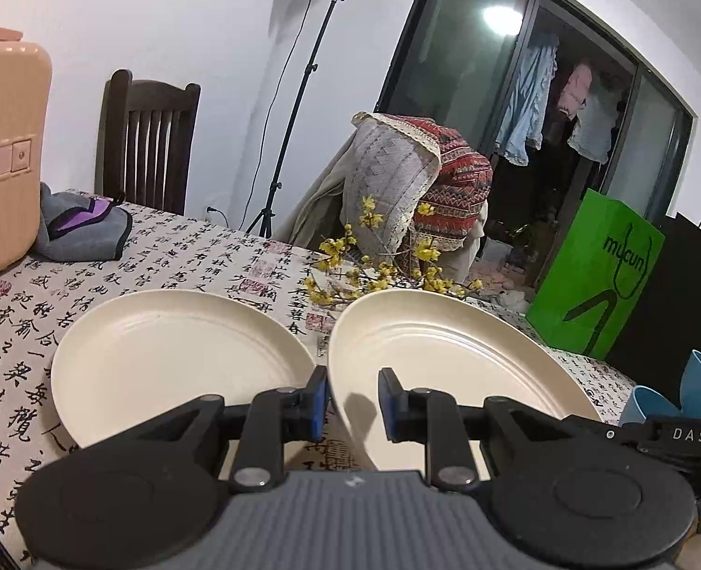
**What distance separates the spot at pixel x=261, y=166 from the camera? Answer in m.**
Roughly 1.602 metres.

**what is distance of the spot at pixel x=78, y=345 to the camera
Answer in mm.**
Roughly 198 millimetres.

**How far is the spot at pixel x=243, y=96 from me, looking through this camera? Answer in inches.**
Roughly 54.2 inches.

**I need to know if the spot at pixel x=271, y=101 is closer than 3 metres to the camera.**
Yes.

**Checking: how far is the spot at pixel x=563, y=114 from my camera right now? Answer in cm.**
Roughly 209.9 centimetres.

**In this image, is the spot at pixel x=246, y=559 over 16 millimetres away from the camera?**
Yes.

